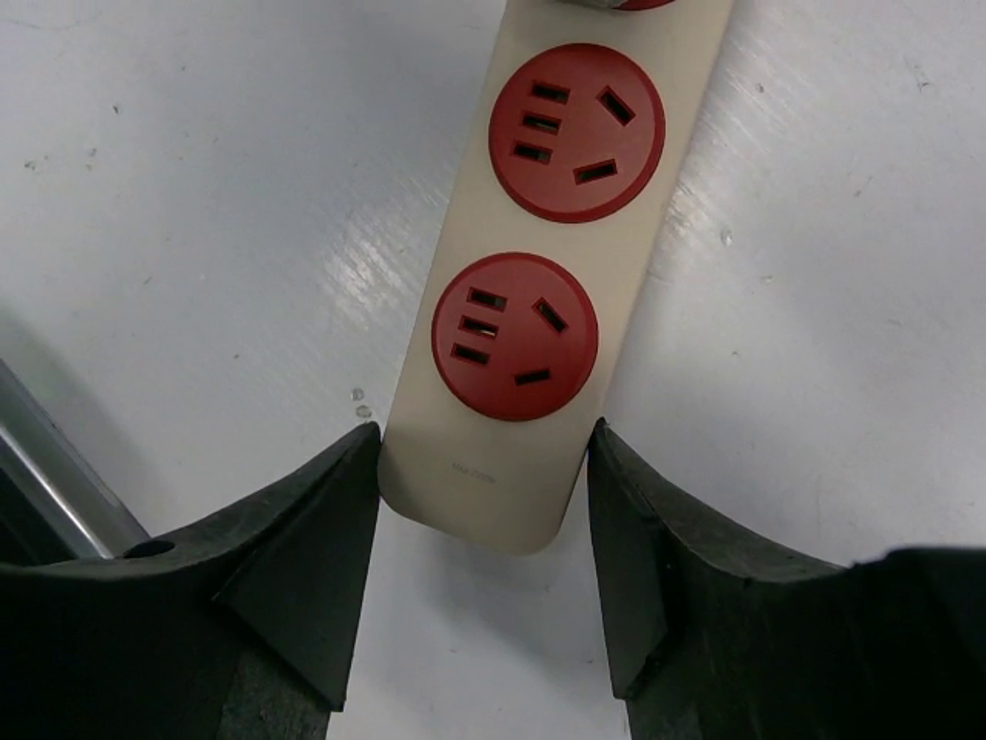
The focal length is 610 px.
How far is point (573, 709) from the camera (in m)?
0.166
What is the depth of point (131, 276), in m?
0.185
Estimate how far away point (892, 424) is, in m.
0.145
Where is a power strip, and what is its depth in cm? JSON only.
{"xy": [487, 430], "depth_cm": 13.5}
